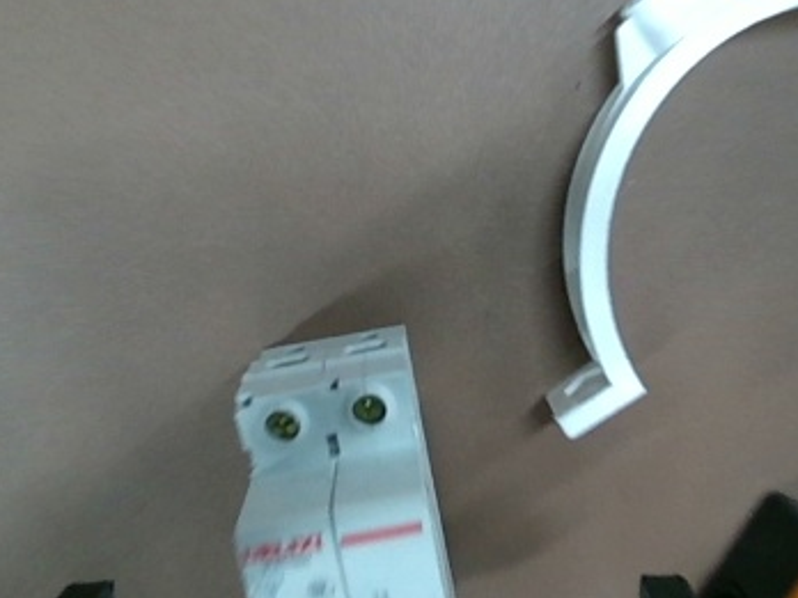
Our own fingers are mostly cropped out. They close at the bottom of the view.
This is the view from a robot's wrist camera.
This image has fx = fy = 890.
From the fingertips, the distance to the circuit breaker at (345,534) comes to 14 millimeters.
